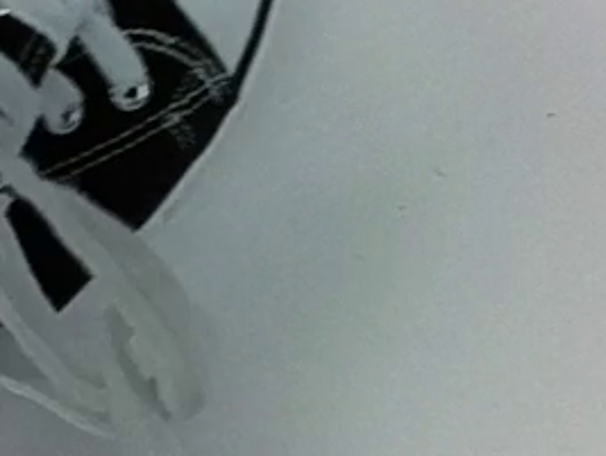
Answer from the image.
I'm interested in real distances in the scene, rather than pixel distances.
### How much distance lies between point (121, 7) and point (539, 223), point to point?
I'd say 20.7 cm.

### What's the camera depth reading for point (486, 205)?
It's about 29.1 cm away.

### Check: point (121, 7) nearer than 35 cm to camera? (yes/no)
Yes

